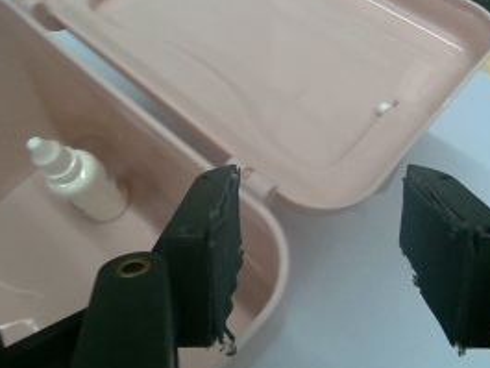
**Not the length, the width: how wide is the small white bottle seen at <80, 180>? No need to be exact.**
In reality, the small white bottle seen at <80, 180> is 3 cm wide.

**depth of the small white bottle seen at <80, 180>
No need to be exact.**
The small white bottle seen at <80, 180> lies at roughly 23 cm from the camera.

